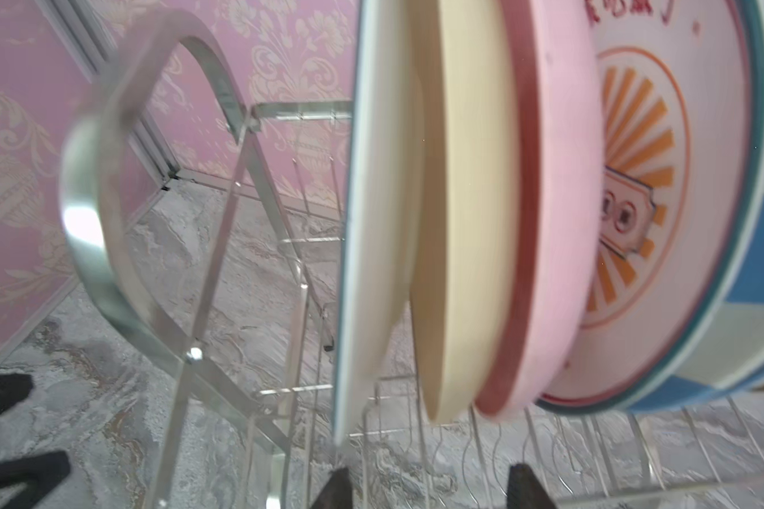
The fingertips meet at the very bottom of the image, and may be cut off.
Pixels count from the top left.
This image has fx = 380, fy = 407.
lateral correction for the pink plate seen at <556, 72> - right
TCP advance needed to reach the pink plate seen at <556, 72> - 1.5 inches
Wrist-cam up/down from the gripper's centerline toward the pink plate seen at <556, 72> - up
